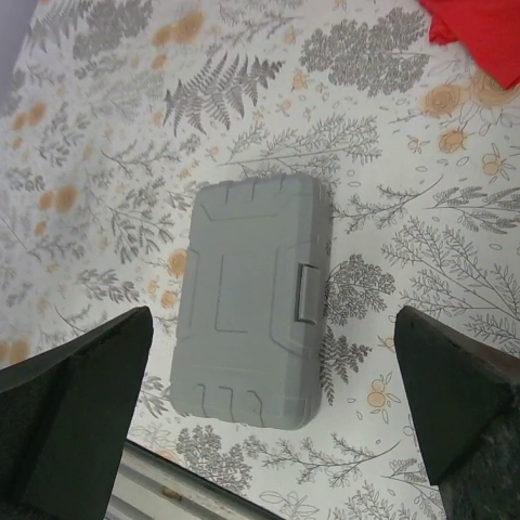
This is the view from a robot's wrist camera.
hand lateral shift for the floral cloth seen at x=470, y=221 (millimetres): right 147
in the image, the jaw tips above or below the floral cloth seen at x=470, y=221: below
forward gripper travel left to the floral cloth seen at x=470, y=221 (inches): 5.8
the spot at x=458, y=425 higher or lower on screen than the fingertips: lower
